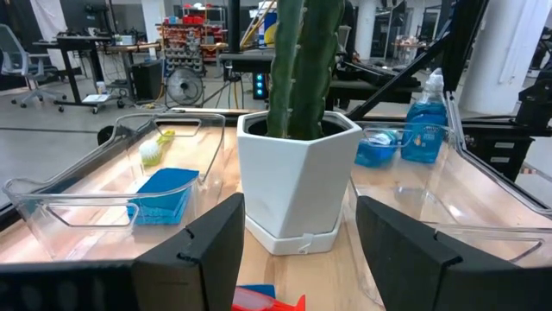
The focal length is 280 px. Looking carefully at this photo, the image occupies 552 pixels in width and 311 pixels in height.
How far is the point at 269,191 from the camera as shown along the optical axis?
0.304 meters

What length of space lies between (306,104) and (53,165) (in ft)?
7.786

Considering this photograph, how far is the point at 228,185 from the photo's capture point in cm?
44.0

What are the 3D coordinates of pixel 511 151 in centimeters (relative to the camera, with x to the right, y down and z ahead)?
(63.1, -1.6, 74.5)

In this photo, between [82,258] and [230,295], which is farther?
[82,258]

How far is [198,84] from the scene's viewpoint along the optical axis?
3.275 metres

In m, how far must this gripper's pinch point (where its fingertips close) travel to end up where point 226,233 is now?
0.040

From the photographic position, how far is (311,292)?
28.1 cm

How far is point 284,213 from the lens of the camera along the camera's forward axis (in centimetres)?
30.4

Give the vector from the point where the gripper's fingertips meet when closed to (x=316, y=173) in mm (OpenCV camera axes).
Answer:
(29, -3, 174)

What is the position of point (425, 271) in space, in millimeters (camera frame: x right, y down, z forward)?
(35, 27, 65)

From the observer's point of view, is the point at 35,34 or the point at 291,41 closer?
the point at 291,41

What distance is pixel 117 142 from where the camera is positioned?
0.546m

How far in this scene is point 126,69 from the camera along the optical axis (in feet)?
10.566

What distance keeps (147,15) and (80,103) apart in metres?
1.458

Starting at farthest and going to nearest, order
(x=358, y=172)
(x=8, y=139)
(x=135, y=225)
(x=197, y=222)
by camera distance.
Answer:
(x=8, y=139) > (x=358, y=172) > (x=135, y=225) > (x=197, y=222)

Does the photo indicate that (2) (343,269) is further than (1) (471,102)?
No

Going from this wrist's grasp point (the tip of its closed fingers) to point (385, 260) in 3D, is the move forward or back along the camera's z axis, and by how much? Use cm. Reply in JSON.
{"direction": "back", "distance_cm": 2.6}

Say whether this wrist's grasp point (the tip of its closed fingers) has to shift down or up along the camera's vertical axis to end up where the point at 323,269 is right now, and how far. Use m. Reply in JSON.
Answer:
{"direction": "down", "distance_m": 0.106}

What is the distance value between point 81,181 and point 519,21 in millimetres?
4121

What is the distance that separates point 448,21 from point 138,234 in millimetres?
728

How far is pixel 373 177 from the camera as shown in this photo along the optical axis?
497mm

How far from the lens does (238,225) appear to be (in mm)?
91

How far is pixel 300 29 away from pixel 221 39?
4.056 m

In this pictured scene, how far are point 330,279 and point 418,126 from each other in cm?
37.9

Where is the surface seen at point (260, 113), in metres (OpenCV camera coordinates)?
(-0.021, -0.053, 0.340)

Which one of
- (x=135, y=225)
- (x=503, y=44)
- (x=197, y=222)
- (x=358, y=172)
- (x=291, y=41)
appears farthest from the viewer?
(x=503, y=44)
